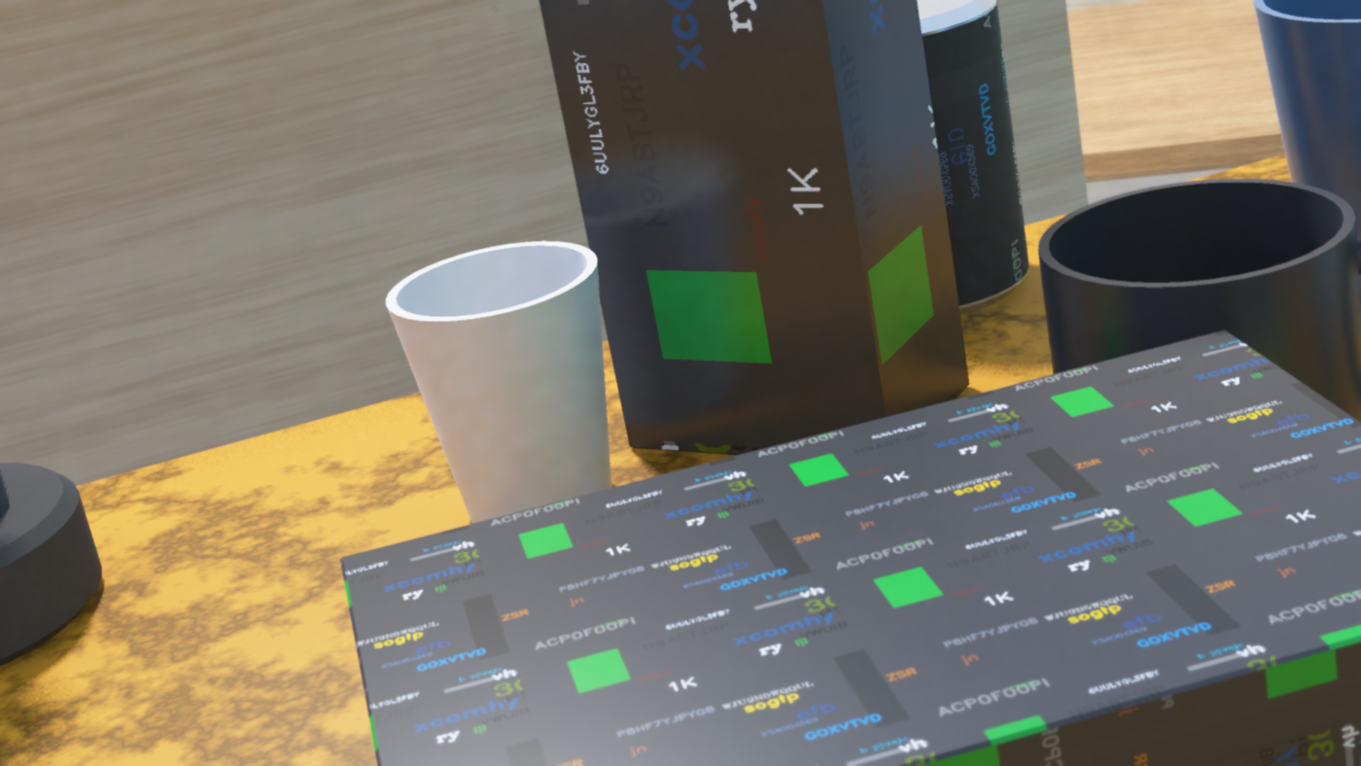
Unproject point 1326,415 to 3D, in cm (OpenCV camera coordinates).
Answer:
(14.8, 0.7, 49.2)

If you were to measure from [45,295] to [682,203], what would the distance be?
18.59 inches

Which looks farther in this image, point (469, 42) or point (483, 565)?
point (469, 42)

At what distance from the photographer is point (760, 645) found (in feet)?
1.441

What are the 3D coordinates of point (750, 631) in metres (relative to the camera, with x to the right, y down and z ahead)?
(0.014, 0.051, 0.446)

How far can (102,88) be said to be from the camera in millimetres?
1007

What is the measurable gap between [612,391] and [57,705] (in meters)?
0.234

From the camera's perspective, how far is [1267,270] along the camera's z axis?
561 millimetres

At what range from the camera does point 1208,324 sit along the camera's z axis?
0.564 meters

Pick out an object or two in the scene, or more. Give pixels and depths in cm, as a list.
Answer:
- cup [511, 371]: 64.3 cm

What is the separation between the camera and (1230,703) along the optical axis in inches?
15.76

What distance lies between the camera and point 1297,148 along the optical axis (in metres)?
0.696

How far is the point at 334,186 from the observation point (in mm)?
1053

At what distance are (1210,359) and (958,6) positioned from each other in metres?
0.251

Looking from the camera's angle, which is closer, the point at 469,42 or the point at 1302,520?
the point at 1302,520

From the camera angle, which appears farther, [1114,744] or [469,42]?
[469,42]

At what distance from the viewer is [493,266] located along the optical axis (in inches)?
27.29

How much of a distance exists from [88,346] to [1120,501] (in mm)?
690
